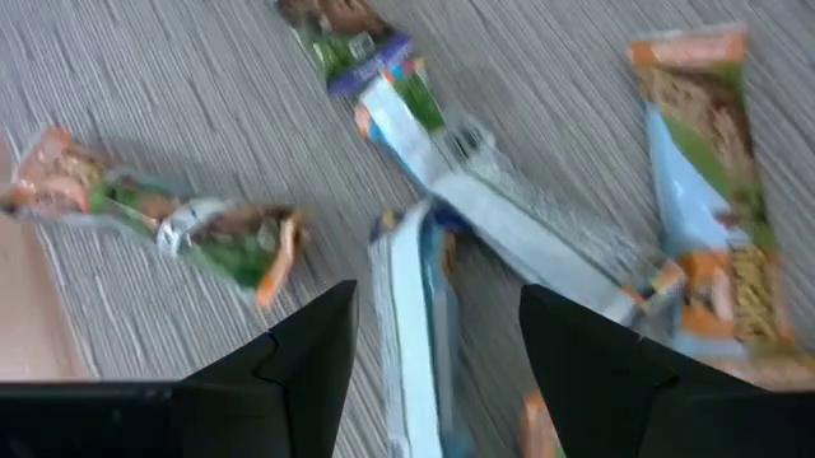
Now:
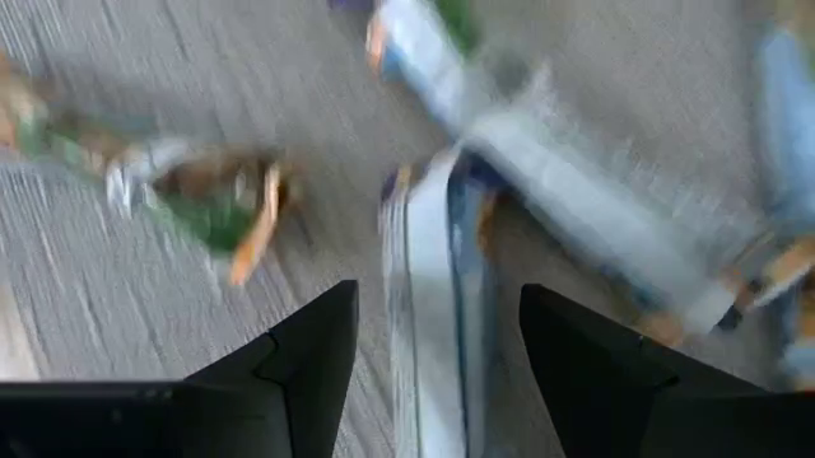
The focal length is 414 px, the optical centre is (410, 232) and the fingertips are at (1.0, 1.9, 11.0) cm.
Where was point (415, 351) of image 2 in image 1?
[400, 356]
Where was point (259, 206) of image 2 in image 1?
[277, 248]
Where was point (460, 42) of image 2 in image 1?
[425, 123]
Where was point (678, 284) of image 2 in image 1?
[593, 294]
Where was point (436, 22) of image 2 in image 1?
[407, 110]
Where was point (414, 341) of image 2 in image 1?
[399, 347]
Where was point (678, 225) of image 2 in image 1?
[589, 251]
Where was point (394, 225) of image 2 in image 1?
[380, 259]
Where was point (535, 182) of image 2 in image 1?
[483, 226]
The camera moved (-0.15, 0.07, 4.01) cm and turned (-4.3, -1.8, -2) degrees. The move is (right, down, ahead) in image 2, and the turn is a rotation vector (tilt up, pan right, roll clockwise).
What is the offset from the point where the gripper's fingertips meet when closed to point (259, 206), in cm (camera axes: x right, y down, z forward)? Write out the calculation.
Match in image 1: (277, 248)
Lens distortion: small
Corrected for the turn = (277, 248) rotated by (4.3, 1.8, 2) degrees = (291, 213)
Parallax in x = 291 - 259 = 32 px
Pixels from centre = 291 - 410 = -119 px
Depth = (focal length * move right - pixels from centre * move ahead) / parallax = (414 * (-0.15) - (-119) * 4.01) / 32 = (-62.1 - (-477.19)) / 32 = 415.09 / 32 = 13.0 cm
Right of the camera = (x - centre x) * depth / focal length = (259 - 410) * 13.0 / 414 = -4.7 cm
Down from the camera = (y - centre y) * depth / focal length = (206 - 232) * 13.0 / 414 = -0.8 cm
Offset = (right, down, depth) - fingertips = (-4.7, -0.8, 13.0) - (1.0, 1.9, 11.0) = (-5.7, -2.7, 2.0) cm
Between the fingers? no
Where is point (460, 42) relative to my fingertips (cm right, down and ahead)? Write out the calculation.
Match in image 1: (425, 123)
Lens distortion: small
Corrected for the turn = (425, 123) rotated by (4.3, 1.8, 2) degrees = (443, 90)
Parallax in y = 90 - 42 = 48 px
Pixels from centre = 90 - 232 = -142 px
Depth = (focal length * move down - pixels from centre * move ahead) / parallax = (414 * 0.07 - (-142) * 4.01) / 48 = (28.98 - (-569.42)) / 48 = 598.4 / 48 = 12.5 cm
Right of the camera = (x - centre x) * depth / focal length = (460 - 410) * 12.5 / 414 = 1.5 cm
Down from the camera = (y - centre y) * depth / focal length = (42 - 232) * 12.5 / 414 = -5.7 cm
Offset = (right, down, depth) - fingertips = (1.5, -5.7, 12.5) - (1.0, 1.9, 11.0) = (0.5, -7.6, 1.5) cm
Between the fingers? no
